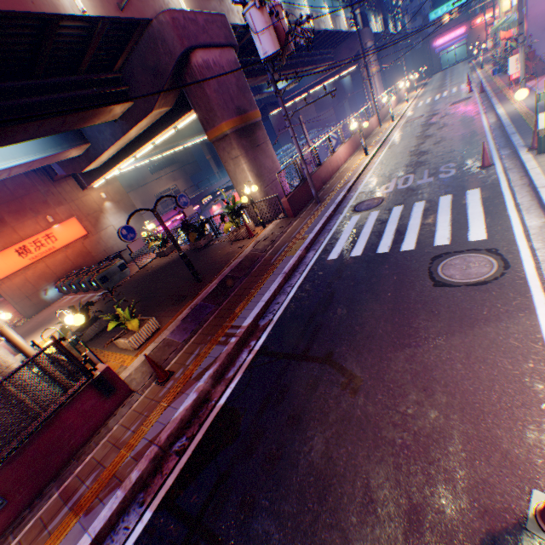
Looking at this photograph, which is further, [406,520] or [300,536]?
[300,536]

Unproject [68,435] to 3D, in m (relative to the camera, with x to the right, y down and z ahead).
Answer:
(-4.25, 3.40, 5.68)

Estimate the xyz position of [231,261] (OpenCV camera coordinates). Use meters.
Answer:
(-1.73, -0.48, 11.41)

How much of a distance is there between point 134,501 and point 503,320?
679cm

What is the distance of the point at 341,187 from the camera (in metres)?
14.3

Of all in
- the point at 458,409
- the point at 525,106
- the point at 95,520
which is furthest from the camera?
the point at 525,106

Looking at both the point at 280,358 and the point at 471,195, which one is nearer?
the point at 280,358

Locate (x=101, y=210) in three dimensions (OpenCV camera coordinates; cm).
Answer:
(-1494, -540, 2384)

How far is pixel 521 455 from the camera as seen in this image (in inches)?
120

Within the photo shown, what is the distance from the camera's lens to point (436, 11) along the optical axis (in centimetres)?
5006

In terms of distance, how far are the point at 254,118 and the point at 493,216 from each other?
11542mm

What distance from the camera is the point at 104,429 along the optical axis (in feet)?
19.9

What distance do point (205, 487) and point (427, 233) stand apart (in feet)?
25.3

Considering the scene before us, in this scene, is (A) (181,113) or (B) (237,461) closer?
(B) (237,461)

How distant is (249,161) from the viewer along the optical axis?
13461mm

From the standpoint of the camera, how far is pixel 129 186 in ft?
167

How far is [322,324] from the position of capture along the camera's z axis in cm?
627

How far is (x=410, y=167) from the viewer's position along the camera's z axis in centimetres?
1300

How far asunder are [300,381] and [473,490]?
2.80 metres

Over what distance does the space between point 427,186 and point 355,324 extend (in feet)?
24.5

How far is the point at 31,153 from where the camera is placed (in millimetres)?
14344

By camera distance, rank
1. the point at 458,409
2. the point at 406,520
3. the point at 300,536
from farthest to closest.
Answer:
the point at 458,409 > the point at 300,536 > the point at 406,520

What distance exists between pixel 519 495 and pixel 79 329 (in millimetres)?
13168
